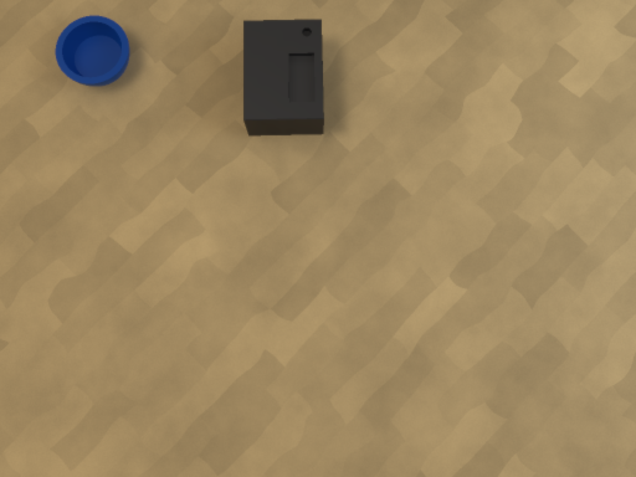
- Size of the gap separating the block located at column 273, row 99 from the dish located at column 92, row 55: 8.3 cm
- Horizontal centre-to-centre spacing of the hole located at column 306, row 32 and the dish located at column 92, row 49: 15.3 cm
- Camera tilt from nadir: 10°
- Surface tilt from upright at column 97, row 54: 90°
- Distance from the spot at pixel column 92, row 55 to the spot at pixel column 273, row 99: 14.6 cm
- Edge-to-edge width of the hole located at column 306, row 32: 0.7 cm
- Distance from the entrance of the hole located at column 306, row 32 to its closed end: 0.4 cm
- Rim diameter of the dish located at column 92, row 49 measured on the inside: 4.3 cm
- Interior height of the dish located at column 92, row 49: 1.3 cm
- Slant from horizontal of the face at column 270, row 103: 0°
